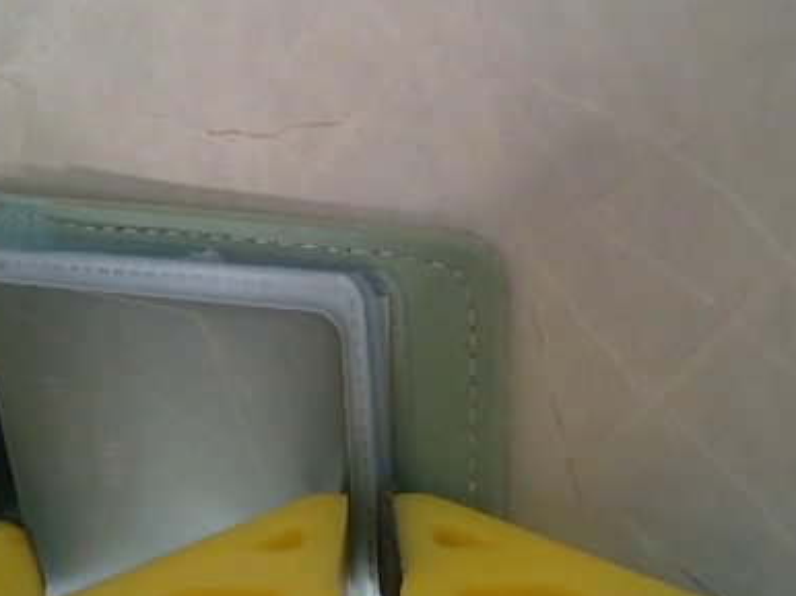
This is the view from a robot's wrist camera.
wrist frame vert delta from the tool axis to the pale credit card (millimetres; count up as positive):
9
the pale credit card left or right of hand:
left
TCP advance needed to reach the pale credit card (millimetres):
14
